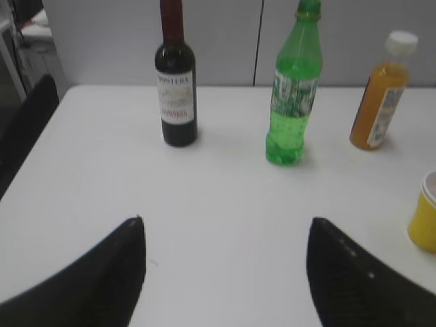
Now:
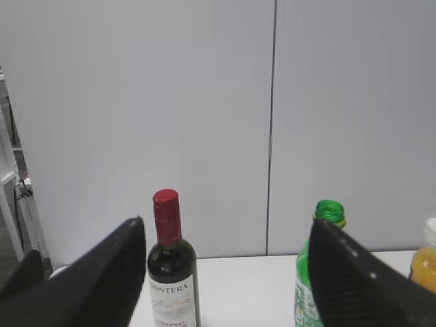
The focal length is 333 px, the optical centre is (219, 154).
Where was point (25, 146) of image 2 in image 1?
out of view
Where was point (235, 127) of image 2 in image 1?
out of view
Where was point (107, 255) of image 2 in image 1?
on the gripper
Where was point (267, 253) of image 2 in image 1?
[254, 84]
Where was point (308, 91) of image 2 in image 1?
out of view
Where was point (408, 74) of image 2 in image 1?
out of view
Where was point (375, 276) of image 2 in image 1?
on the gripper
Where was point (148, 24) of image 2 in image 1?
out of view
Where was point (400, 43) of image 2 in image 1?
out of view
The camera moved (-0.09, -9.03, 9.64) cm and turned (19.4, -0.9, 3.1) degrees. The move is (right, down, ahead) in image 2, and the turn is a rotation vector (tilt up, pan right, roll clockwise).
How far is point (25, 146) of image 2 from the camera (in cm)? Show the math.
In image 1: out of view, so can't triangulate
Depth by eye ~ 54.1 cm
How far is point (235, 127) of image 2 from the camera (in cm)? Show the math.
In image 1: out of view, so can't triangulate
Depth by eye ~ 54.5 cm
